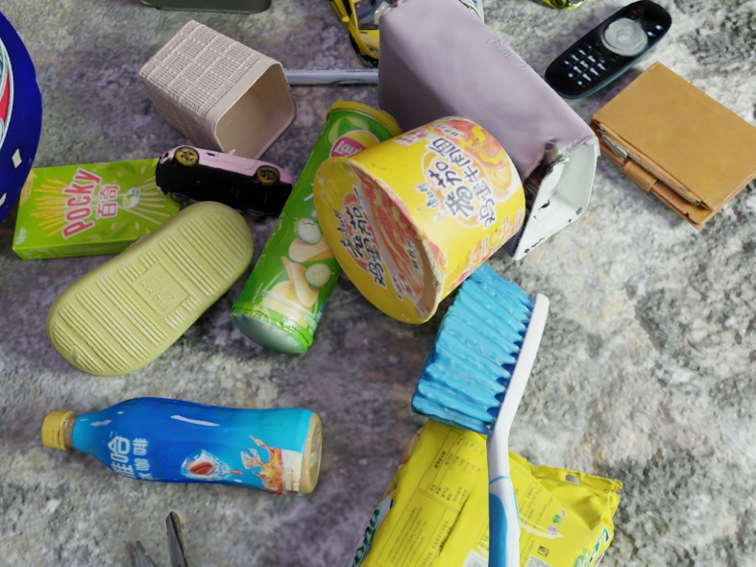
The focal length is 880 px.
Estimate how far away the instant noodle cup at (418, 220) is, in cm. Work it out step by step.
Opposite edges: (345, 274), (488, 132)
Physical span across the view ≈ 15.2 cm
Apparent span = √((488 - 345)² + (274 - 132)²) = 202 px
Depth = focal length · physical span / apparent span = 880 · 15.2 / 202 = 66.2 cm
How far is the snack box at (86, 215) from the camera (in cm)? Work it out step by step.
Opposite edges: (15, 220), (180, 207)
Physical span across the view ≈ 15.3 cm
Apparent span = √((180 - 15)² + (220 - 207)²) = 166 px
Depth = focal length · physical span / apparent span = 880 · 15.3 / 166 = 81.1 cm
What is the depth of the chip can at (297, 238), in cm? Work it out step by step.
Opposite edges: (376, 108), (260, 346)
Physical span across the view ≈ 22.4 cm
Apparent span = √((376 - 260)² + (346 - 108)²) = 265 px
Depth = focal length · physical span / apparent span = 880 · 22.4 / 265 = 74.4 cm
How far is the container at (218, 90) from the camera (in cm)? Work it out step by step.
Opposite edges: (167, 42), (276, 139)
Physical span across the view ≈ 13.5 cm
Apparent span = √((276 - 167)² + (139 - 42)²) = 146 px
Depth = focal length · physical span / apparent span = 880 · 13.5 / 146 = 81.4 cm
